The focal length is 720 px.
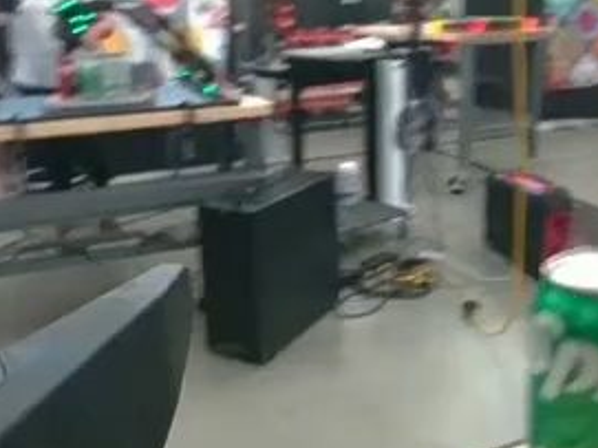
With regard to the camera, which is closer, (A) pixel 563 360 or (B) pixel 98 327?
(B) pixel 98 327

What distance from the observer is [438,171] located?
4.553 m

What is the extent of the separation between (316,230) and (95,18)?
4.418 ft

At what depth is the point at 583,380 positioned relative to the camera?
320 millimetres

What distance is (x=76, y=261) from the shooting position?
113.26 inches

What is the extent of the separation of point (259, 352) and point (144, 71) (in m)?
1.193

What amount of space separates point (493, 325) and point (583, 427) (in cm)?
249.7

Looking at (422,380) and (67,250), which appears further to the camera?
(67,250)

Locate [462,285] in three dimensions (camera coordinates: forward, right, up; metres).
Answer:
(3.062, 0.707, -0.263)

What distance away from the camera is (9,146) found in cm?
316.3

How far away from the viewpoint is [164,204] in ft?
8.945

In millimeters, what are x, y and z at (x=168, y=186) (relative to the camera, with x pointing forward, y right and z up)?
(2733, -484, 145)

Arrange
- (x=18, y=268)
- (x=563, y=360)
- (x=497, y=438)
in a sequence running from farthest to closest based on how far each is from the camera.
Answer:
(x=18, y=268) → (x=497, y=438) → (x=563, y=360)

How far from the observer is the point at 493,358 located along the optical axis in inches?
98.63

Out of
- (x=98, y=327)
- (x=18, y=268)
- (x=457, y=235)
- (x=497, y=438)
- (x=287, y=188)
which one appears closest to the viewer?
(x=98, y=327)

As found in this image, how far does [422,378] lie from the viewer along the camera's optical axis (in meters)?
2.411

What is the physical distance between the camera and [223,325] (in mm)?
2576

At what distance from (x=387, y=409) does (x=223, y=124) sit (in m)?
1.439

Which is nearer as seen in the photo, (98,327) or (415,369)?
(98,327)

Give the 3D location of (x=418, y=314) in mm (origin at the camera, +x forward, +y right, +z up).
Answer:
(2850, 479, -356)

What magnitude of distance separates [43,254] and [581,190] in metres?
3.004

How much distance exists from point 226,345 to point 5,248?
1083 mm

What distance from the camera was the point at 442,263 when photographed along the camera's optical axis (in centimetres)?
330.4
